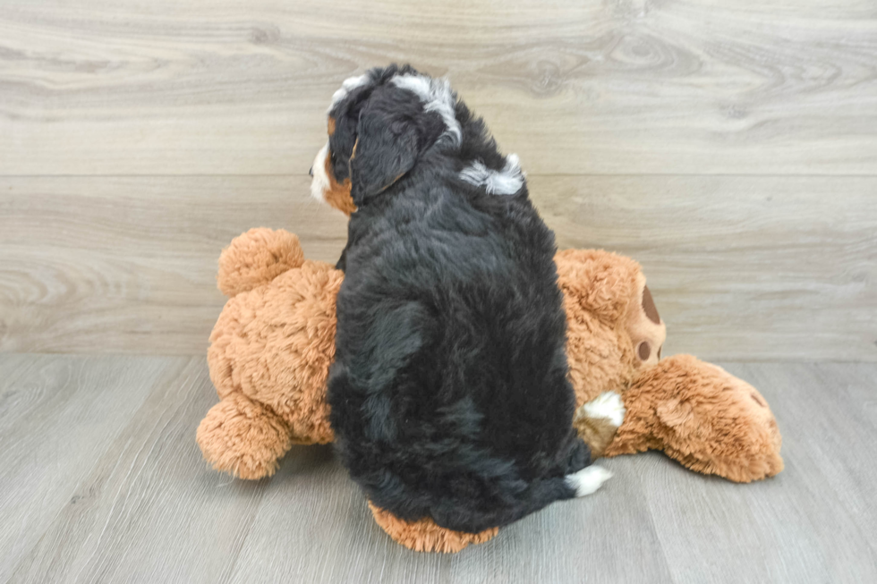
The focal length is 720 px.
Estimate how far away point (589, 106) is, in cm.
66.5
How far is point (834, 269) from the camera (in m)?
0.72
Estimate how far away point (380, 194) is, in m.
0.53
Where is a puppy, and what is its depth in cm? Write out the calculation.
Location: (444, 312)
Endpoints: (394, 65), (490, 527)
Apparent span = √((490 - 394)² + (527 - 65)²) = 472 px
True span ≈ 32.8 cm
Distance from the camera = focal length × true span / apparent span = 720 × 32.8 / 472 = 50.0 cm
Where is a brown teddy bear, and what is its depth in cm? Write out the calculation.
Location: (600, 362)
Endpoints: (210, 353), (765, 402)
Apparent span = √((765 - 210)² + (402 - 353)²) = 557 px
True span ≈ 44.9 cm
Distance from the camera = focal length × true span / apparent span = 720 × 44.9 / 557 = 58.0 cm
